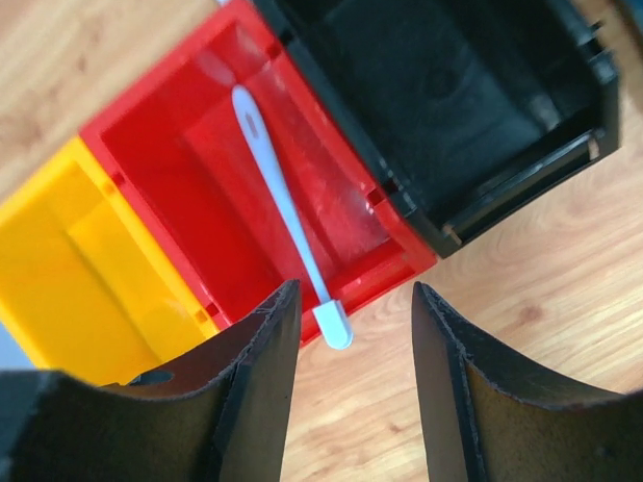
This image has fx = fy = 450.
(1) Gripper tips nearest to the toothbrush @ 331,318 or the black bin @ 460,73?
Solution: toothbrush
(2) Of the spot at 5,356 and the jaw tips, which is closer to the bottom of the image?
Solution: the spot at 5,356
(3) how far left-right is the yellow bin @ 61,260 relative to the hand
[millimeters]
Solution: 217 left
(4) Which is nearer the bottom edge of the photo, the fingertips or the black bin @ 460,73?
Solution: the fingertips
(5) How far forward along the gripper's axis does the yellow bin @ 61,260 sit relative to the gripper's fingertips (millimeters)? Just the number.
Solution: 110
